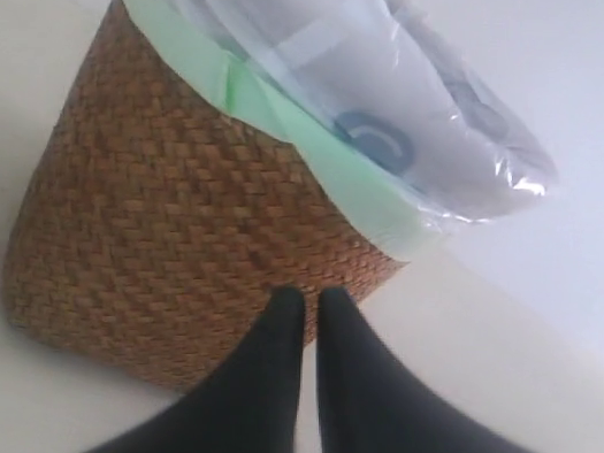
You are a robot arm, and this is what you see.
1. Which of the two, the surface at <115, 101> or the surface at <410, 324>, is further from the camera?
the surface at <410, 324>
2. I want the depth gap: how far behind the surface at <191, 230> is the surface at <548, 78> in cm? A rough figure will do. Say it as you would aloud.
forty-six centimetres
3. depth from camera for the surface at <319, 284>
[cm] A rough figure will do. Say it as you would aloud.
twenty-nine centimetres
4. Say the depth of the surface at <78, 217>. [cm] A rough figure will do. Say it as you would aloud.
twenty-eight centimetres
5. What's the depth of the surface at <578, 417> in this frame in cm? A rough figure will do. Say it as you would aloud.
eighty-eight centimetres
